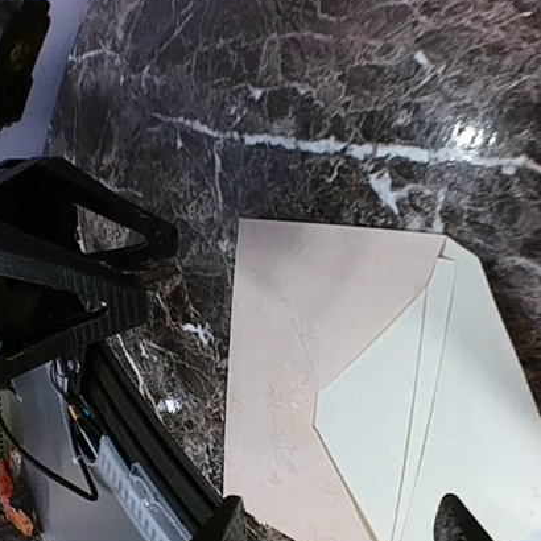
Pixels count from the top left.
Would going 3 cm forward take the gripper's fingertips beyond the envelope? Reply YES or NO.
NO.
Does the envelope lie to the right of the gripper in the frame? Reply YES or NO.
YES.
